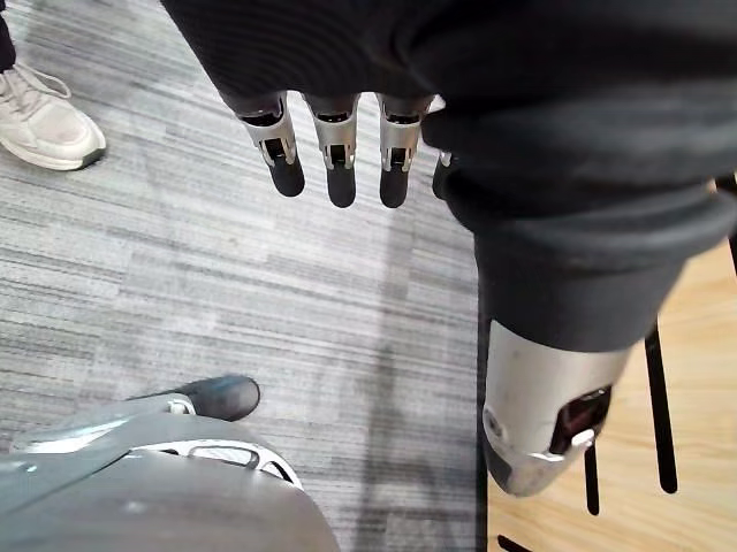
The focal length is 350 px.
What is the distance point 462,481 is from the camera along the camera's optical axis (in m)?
0.62

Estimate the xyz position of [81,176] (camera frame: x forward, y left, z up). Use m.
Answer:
(0.566, 0.482, 0.179)

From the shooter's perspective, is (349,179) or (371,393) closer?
(349,179)

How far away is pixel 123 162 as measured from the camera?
58.9 cm

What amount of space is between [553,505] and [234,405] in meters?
0.47

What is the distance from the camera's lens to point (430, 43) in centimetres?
5.7

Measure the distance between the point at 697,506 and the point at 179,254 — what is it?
720 mm

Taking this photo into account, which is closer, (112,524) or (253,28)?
(253,28)

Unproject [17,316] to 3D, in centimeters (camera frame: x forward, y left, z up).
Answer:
(49.2, 51.2, -4.3)

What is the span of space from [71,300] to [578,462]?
2.418 feet

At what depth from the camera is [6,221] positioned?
519 mm

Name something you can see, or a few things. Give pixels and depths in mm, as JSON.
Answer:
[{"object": "grey floor", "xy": [173, 288], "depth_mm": 561}]

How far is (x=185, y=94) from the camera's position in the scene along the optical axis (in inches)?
25.91

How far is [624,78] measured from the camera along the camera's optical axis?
4.6 cm

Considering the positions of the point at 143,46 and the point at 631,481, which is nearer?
the point at 631,481

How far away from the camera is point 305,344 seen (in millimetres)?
602

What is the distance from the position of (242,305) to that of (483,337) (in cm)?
46.3

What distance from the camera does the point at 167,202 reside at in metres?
0.59
